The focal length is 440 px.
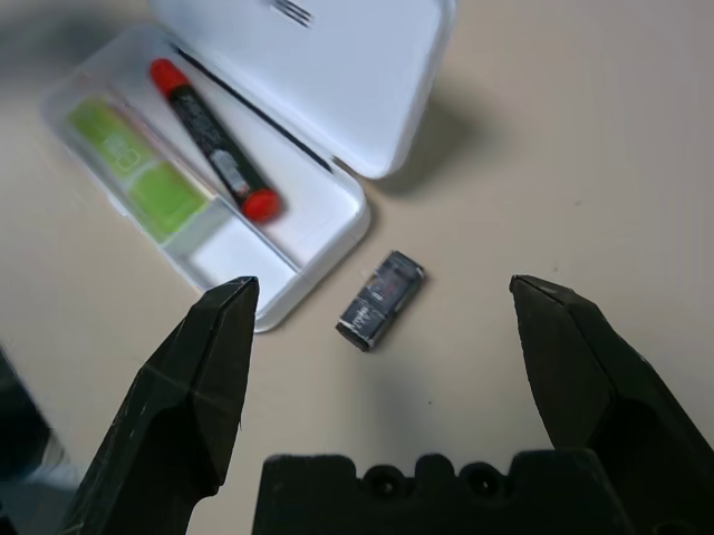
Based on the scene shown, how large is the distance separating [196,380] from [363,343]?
0.105 metres

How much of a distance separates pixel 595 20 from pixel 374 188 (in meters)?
0.149

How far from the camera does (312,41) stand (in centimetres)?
19.6

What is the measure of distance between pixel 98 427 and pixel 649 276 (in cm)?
23.9

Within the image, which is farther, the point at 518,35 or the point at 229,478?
the point at 518,35

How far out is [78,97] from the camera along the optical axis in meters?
0.257

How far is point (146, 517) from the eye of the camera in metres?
0.067

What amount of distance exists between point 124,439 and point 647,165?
22.2cm

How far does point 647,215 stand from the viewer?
0.186m

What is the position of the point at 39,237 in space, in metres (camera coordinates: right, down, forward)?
(-0.162, -0.016, 0.228)

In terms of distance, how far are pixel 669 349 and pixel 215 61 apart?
0.255 meters

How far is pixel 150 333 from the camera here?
0.656ft

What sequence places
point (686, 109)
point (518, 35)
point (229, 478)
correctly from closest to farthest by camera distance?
point (229, 478) → point (686, 109) → point (518, 35)

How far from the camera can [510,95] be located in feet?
0.713

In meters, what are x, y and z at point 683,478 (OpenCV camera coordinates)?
(0.050, 0.032, 0.065)

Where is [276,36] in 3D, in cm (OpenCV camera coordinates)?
(-3.5, -11.1, 20.9)

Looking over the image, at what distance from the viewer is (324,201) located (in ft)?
0.687

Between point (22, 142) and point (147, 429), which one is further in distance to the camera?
point (22, 142)

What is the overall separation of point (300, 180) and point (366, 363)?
95 millimetres

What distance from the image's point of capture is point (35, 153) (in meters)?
0.249

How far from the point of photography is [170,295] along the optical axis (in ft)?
0.673

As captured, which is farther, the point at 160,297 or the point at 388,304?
the point at 160,297

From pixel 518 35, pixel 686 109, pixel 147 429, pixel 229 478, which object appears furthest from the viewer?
pixel 518 35
